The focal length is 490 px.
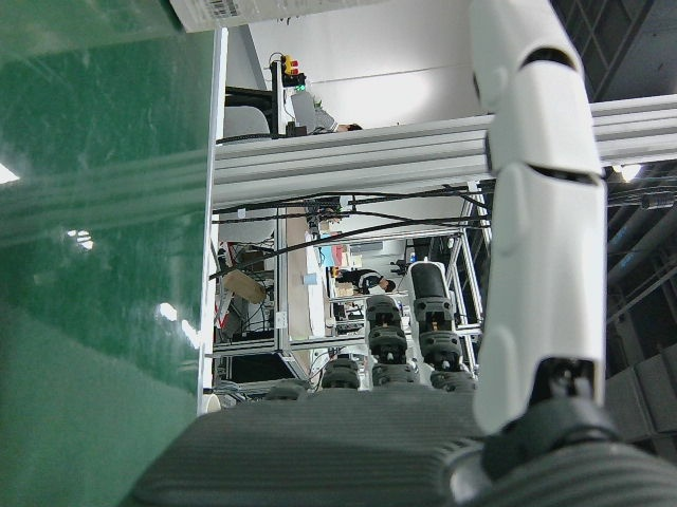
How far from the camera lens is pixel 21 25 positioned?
0.14 meters

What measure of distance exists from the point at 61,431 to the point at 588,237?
5.88 inches

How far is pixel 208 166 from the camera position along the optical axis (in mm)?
331

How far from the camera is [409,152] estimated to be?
0.49 m

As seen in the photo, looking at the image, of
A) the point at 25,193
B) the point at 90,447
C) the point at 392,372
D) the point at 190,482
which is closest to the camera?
the point at 190,482

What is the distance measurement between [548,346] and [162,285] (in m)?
0.20

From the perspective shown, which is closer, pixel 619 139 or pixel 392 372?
pixel 392 372

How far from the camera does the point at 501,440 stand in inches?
2.99

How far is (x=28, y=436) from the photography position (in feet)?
0.42

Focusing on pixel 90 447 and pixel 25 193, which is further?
pixel 90 447

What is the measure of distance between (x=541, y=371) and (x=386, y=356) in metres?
0.15

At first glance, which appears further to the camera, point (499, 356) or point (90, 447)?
point (90, 447)

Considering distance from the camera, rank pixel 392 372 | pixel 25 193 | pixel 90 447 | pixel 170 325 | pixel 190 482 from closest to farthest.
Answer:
pixel 190 482 → pixel 25 193 → pixel 90 447 → pixel 392 372 → pixel 170 325

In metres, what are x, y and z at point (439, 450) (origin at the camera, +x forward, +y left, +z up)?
(0.078, -0.016, -0.031)

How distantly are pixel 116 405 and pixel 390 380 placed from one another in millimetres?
103

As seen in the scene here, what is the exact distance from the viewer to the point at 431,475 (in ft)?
0.24

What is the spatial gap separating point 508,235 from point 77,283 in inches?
5.66

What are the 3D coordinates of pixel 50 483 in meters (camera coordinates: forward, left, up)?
(0.137, 0.081, -0.064)

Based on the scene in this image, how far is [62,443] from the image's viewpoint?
0.474ft

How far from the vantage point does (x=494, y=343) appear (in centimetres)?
7.6

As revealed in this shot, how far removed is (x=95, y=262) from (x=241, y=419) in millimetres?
111

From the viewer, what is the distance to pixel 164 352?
0.23 meters

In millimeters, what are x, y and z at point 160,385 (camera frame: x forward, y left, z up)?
(221, 81, -58)
